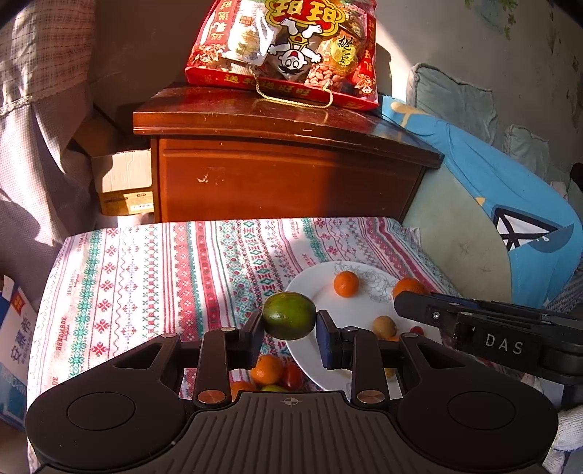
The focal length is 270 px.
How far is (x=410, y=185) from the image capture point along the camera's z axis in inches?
18.31

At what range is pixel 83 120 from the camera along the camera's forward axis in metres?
0.36

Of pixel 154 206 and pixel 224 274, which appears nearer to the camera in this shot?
pixel 224 274

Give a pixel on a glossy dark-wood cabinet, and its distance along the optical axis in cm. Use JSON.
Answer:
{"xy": [284, 175], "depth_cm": 38.5}

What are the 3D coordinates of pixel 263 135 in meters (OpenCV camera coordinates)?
(-0.037, -0.146, 0.321)

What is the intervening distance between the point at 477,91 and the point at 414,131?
56.2 centimetres

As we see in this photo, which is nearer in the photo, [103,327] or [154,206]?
[103,327]

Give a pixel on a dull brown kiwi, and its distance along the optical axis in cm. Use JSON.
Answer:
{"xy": [384, 326], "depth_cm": 28.1}

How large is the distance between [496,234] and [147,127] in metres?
0.50

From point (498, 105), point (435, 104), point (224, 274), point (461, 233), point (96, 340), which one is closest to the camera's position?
point (96, 340)

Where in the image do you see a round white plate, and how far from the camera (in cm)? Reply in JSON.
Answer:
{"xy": [309, 357], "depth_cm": 25.1}

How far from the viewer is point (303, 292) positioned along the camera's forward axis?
31.8 centimetres

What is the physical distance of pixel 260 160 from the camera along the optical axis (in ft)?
1.18

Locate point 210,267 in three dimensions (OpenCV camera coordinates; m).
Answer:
(-0.101, 0.019, 0.327)

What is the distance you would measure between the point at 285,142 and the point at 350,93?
270mm

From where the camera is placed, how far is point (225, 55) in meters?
0.41

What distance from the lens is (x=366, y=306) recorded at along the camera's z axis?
32.9 cm

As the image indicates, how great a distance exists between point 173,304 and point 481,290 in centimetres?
44.0

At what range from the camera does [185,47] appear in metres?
0.52

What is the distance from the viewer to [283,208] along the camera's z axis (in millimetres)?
422

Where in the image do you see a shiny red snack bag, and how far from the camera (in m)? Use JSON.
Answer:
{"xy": [287, 51], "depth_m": 0.411}

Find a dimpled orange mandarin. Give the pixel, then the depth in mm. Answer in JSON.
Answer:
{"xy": [346, 283], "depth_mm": 323}
